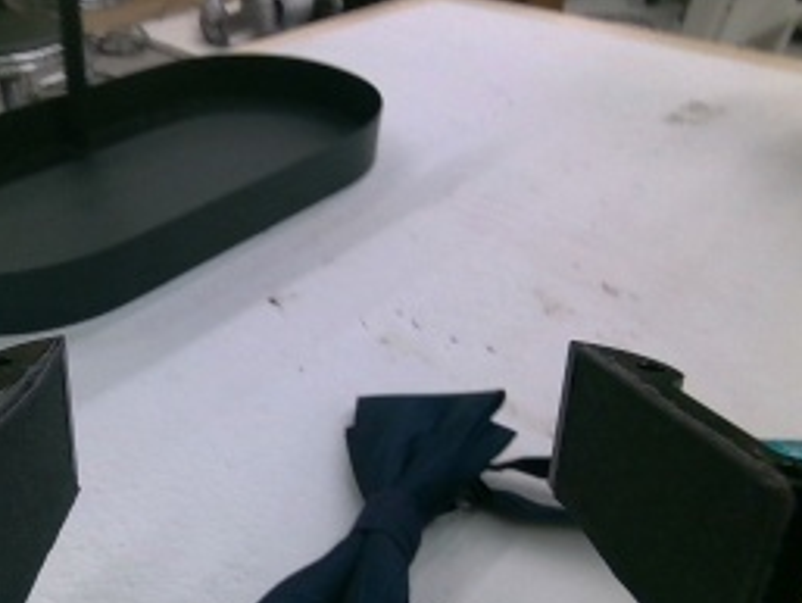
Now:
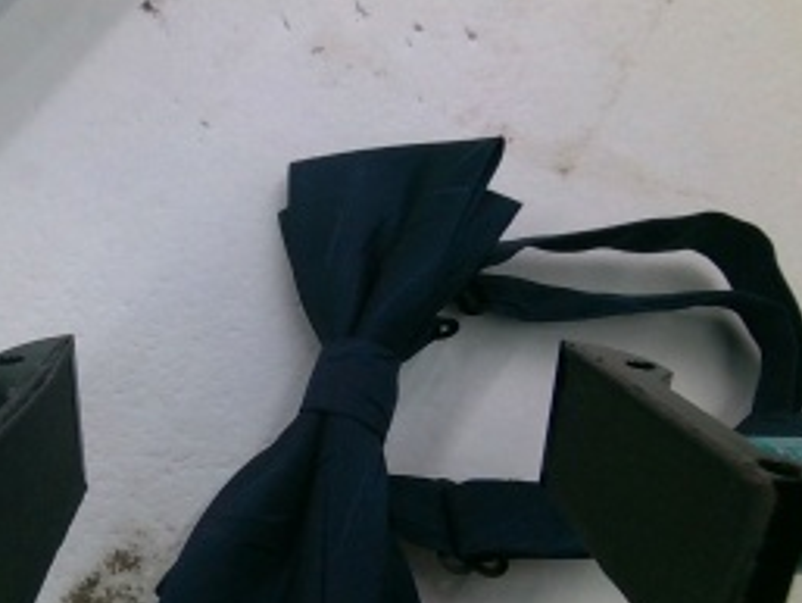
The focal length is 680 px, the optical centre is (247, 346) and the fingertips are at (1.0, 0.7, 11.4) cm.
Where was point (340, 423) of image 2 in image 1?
[378, 538]
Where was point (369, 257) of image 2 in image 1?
[409, 448]
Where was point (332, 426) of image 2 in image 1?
[372, 540]
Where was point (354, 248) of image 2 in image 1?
[398, 441]
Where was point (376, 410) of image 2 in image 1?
[405, 536]
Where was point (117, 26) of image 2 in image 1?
[250, 308]
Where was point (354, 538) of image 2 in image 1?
out of view
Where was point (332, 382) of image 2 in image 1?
[374, 513]
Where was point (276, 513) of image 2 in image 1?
[320, 595]
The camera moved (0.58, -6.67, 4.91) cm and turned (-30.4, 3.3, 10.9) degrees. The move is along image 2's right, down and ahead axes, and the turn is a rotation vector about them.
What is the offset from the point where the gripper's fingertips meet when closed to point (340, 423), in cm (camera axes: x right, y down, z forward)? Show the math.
Same point in image 1: (378, 538)
Lens distortion: small
Corrected for the turn = (378, 538) rotated by (30.4, -3.3, -10.9) degrees = (336, 146)
Disparity in y = 146 − 423 = -277 px
Pixels from centre = 146 − 346 = -200 px
Depth = (focal length × move down − pixels from centre × move ahead) / disparity = (680 × (-6.67) − (-200) × 4.91) / (-277) = (-4535.6 − (-982)) / (-277) = -3553.6 / (-277) = 12.8 cm
Right of the camera = (x − centre x) × depth / focal length = (340 − 247) × 12.8 / 680 = 1.8 cm
Down from the camera = (y − centre y) × depth / focal length = (423 − 346) × 12.8 / 680 = 1.4 cm
Offset = (right, down, depth) − fingertips = (1.8, 1.4, 12.8) − (1.0, 0.7, 11.4) = (0.8, 0.7, 1.4) cm
Is that point where the fingertips would close? maybe
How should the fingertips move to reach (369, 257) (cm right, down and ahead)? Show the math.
Same point in image 1: (409, 448)
Lens distortion: small
Corrected for the turn = (409, 448) rotated by (30.4, -3.3, -10.9) degrees = (359, 44)
Disparity in y = 44 − 257 = -213 px
Pixels from centre = 44 − 346 = -302 px
Depth = (focal length × move down − pixels from centre × move ahead) / disparity = (680 × (-6.67) − (-302) × 4.91) / (-213) = (-4535.6 − (-1482.82)) / (-213) = -3052.78 / (-213) = 14.3 cm
Right of the camera = (x − centre x) × depth / focal length = (369 − 247) × 14.3 / 680 = 2.6 cm
Down from the camera = (y − centre y) × depth / focal length = (257 − 346) × 14.3 / 680 = -1.9 cm
Offset = (right, down, depth) − fingertips = (2.6, -1.9, 14.3) − (1.0, 0.7, 11.4) = (1.6, -2.6, 2.9) cm
Is that point where the fingertips would close? no
